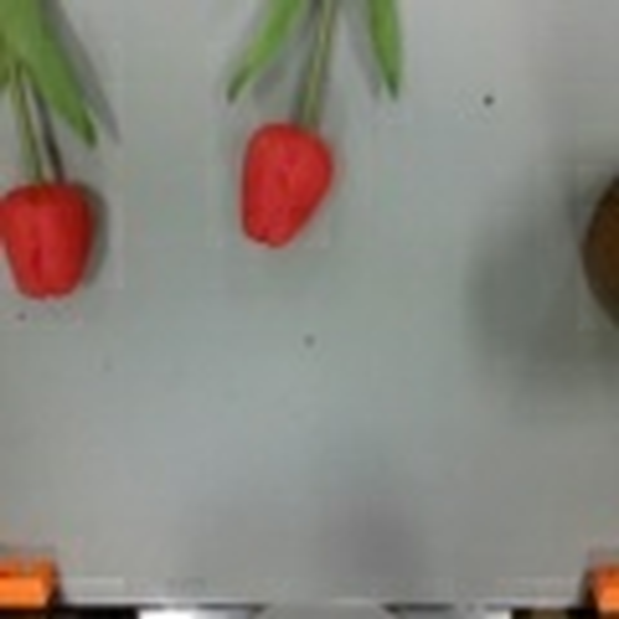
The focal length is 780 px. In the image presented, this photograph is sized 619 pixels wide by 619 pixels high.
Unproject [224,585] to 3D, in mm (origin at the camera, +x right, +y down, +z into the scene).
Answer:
(-55, 126, 392)

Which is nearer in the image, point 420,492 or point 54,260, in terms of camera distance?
point 54,260

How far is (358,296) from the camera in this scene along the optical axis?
1.087 ft

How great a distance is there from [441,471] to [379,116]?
0.543 feet

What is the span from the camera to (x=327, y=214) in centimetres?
31.7

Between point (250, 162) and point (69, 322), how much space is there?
0.113m

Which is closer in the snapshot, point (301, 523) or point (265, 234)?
point (265, 234)

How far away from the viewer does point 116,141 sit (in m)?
0.306

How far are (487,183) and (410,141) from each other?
35 millimetres

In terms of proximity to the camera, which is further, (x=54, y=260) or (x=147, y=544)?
(x=147, y=544)

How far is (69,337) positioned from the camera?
1.108 ft

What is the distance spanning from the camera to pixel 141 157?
0.308m

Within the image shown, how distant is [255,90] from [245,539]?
0.687ft

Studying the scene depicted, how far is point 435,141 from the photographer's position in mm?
306

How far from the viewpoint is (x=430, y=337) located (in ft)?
1.113

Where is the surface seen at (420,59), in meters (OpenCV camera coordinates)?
(0.032, -0.103, 0.295)

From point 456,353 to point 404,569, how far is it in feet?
0.393

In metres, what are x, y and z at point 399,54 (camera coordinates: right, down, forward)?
(0.023, -0.100, 0.281)

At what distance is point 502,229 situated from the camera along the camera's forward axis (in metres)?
0.320

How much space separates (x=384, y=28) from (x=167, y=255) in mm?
124

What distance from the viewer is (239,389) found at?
1.142ft
